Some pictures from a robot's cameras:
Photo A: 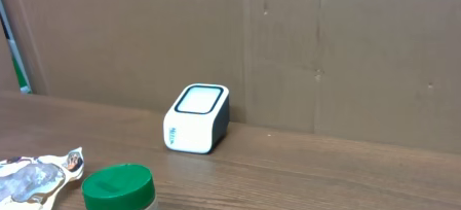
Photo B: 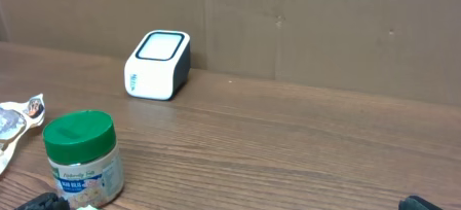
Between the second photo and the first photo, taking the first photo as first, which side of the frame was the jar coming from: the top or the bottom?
the bottom
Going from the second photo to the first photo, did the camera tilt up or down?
up
